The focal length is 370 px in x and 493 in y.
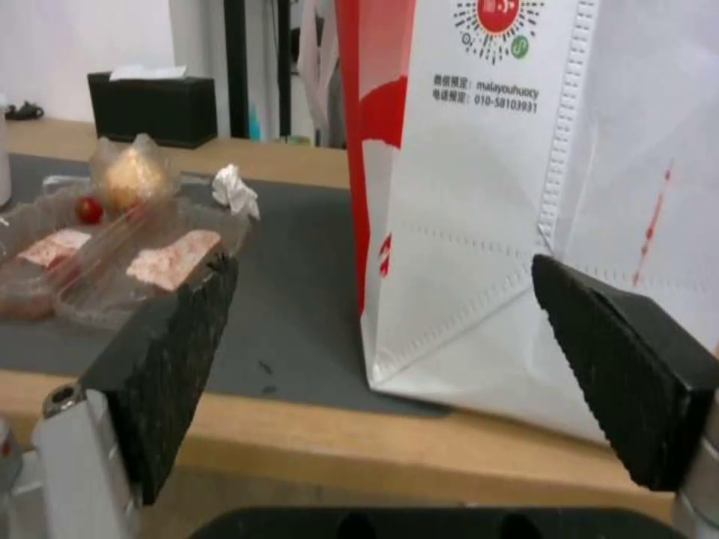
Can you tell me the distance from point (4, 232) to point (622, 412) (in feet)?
1.523

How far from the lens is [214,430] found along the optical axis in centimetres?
23.4

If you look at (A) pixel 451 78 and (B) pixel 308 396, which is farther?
(B) pixel 308 396

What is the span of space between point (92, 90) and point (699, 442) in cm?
93.3

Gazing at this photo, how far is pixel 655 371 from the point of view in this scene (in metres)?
0.074

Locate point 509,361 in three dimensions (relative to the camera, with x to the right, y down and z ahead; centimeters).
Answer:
(9.4, 4.4, 23.1)

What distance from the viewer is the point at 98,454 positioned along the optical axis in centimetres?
6.1

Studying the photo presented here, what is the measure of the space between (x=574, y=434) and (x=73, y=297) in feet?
1.297

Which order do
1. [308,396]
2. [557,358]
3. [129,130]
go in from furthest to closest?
[129,130] → [308,396] → [557,358]

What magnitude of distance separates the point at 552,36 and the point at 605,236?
8.5cm

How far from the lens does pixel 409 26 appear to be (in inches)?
8.12

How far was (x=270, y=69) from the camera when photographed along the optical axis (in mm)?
1370

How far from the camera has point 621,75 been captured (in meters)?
0.178

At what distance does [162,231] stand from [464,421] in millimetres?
361

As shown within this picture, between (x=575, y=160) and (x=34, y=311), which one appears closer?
(x=575, y=160)

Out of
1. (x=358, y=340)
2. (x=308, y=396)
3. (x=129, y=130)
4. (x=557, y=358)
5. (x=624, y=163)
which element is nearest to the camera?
(x=624, y=163)

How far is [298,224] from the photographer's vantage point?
492mm

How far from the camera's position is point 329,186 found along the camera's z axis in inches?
24.38

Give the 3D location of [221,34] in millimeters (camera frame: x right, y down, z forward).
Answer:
(-394, -492, 1014)

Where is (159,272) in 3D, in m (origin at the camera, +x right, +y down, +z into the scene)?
(-0.190, 0.003, 0.339)

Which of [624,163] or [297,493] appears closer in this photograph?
[624,163]

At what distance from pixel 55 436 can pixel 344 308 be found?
289 mm

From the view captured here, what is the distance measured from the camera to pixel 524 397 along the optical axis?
0.235m
